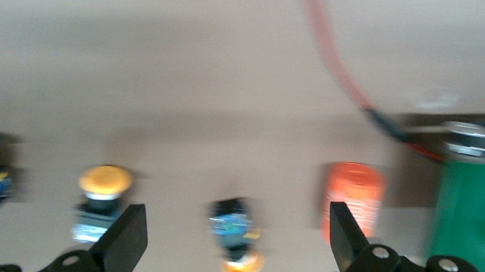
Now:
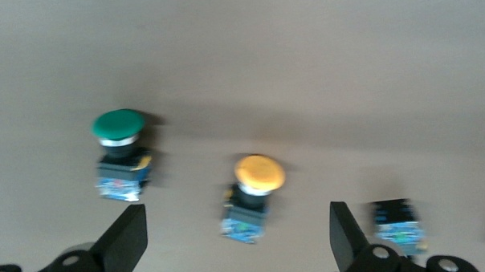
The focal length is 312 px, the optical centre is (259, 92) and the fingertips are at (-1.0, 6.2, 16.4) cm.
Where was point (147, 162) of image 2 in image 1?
[3, 178]
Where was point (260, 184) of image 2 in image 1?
[102, 189]
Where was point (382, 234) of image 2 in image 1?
[217, 228]
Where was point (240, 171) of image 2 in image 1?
[86, 179]
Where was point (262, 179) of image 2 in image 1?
[105, 185]
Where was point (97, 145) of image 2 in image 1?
out of view
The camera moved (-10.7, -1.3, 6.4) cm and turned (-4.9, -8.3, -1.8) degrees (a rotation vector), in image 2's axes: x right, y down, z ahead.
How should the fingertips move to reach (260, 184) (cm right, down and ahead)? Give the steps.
In image 1: (102, 189)
Lens distortion: small
Without the rotation = (102, 189) rotated by (4.9, 8.3, 1.8) degrees = (155, 152)
Disparity in x = 155 − 260 = -105 px
Pixels from centre = 155 − 259 = -104 px
Depth = (focal length × move right − pixels from centre × move ahead) / disparity = (312 × (-10.7) − (-104) × 6.4) / (-105) = (-3338.4 − (-665.6)) / (-105) = -2672.8 / (-105) = 25.5 cm
Right of the camera = (x − centre x) × depth / focal length = (260 − 259) × 25.5 / 312 = 0.1 cm
Down from the camera = (y − centre y) × depth / focal length = (184 − 92) × 25.5 / 312 = 7.5 cm
Offset = (right, down, depth) − fingertips = (0.1, 7.5, 25.5) − (-1.0, 6.2, 16.4) = (1.1, 1.3, 9.1) cm
Would the fingertips close on that exact spot? no
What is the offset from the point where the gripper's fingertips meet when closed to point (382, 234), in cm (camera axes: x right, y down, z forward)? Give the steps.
In image 1: (217, 228)
Lens distortion: small
Without the rotation = (217, 228) rotated by (4.9, 8.3, 1.8) degrees = (259, 196)
Disparity in x = 259 − 382 = -123 px
Pixels from centre = 259 − 259 = 0 px
Depth = (focal length × move right − pixels from centre × move ahead) / disparity = (312 × (-10.7) − 0 × 6.4) / (-123) = (-3338.4 − 0) / (-123) = -3338.4 / (-123) = 27.1 cm
Right of the camera = (x − centre x) × depth / focal length = (382 − 259) × 27.1 / 312 = 10.7 cm
Down from the camera = (y − centre y) × depth / focal length = (234 − 92) × 27.1 / 312 = 12.3 cm
Offset = (right, down, depth) − fingertips = (10.7, 12.3, 27.1) − (-1.0, 6.2, 16.4) = (11.7, 6.1, 10.7) cm
Would the fingertips close on that exact spot? no
